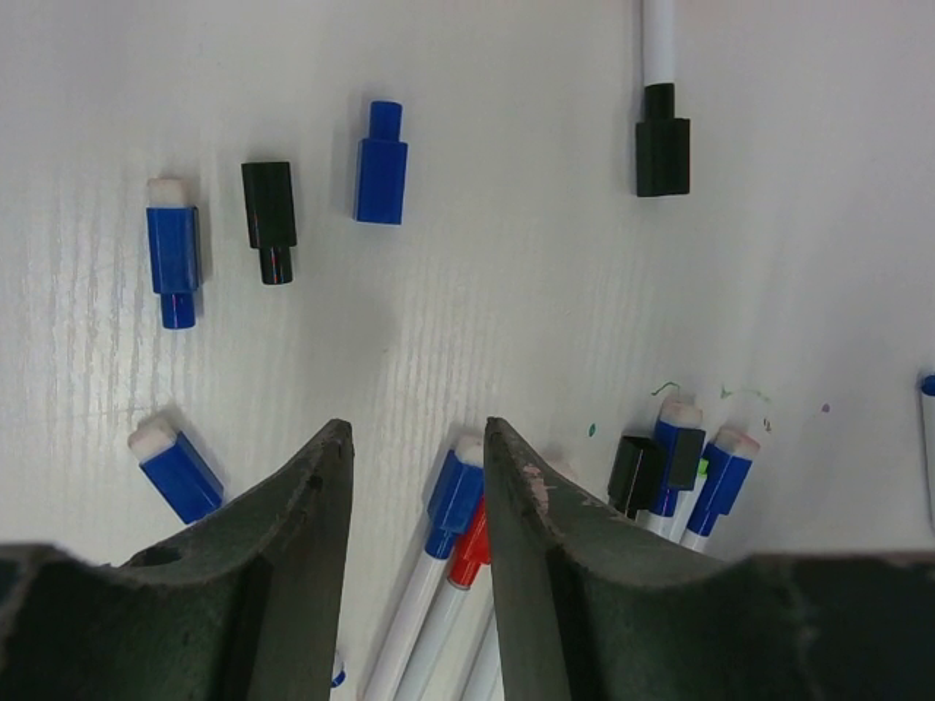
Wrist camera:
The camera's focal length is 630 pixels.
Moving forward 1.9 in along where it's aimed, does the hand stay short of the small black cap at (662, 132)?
yes

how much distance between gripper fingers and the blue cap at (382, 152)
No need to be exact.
3 in

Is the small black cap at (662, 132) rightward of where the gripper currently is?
yes

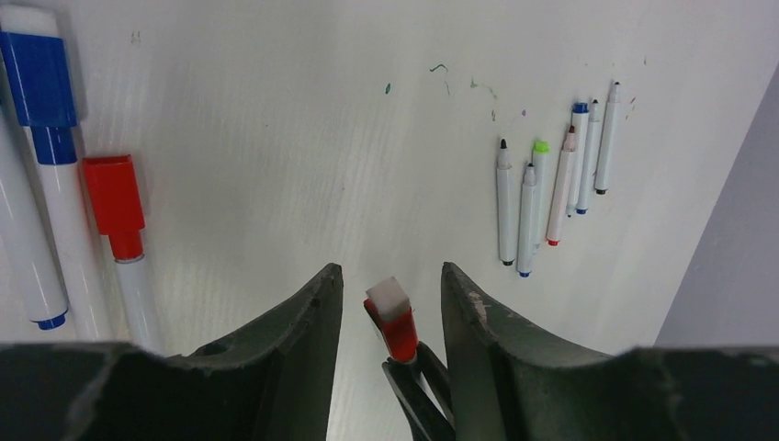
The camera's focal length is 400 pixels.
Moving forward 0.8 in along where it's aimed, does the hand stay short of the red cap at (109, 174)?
no

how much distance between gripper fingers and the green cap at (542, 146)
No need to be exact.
6 in

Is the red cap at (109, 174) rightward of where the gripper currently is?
no

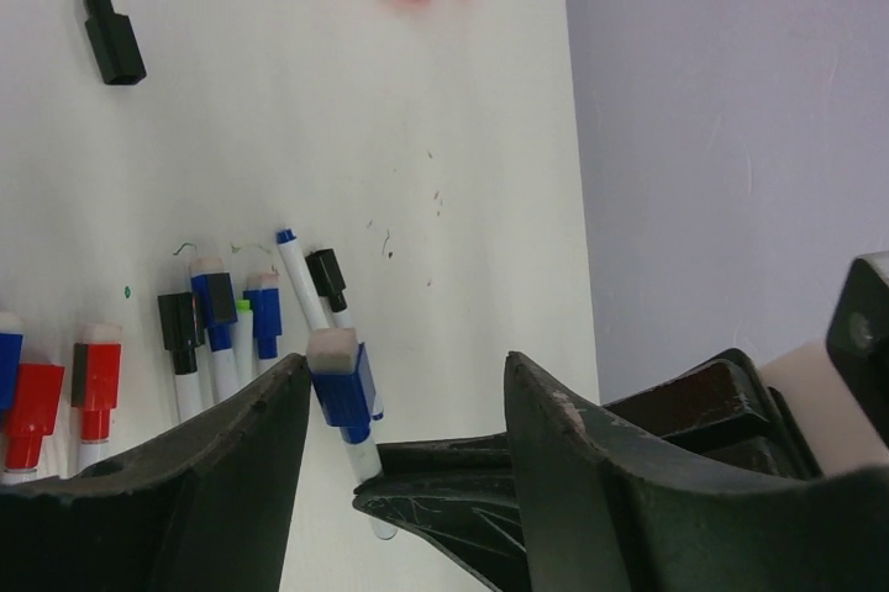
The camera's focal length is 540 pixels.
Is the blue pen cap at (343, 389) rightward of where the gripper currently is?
no

